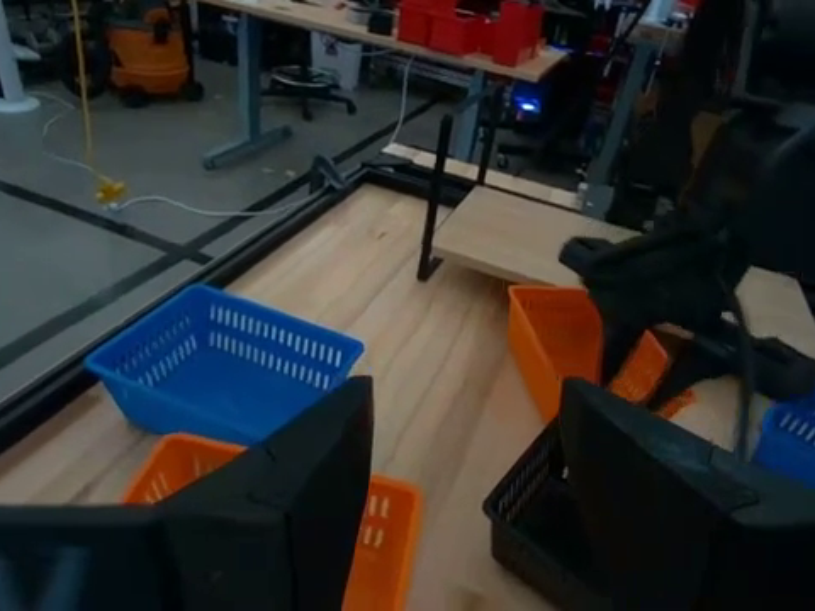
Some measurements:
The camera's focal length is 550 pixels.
Measured left/right from the fingertips, the black basket at pixel (567, 586) sits 68 millimeters to the right.
The left-right offset of the blue basket at pixel (221, 365) with respect to the end effector is 176 millimeters to the left.
The gap between the jaw tips and the orange basket at pixel (556, 330) is about 424 millimeters.
Aligning the fingers with the black basket at pixel (567, 586), as seen in the wrist camera, takes a vertical move of 191 millimeters down.
Measured along the approach axis, the fingertips are short of the black basket at pixel (567, 586) by 136 millimeters.
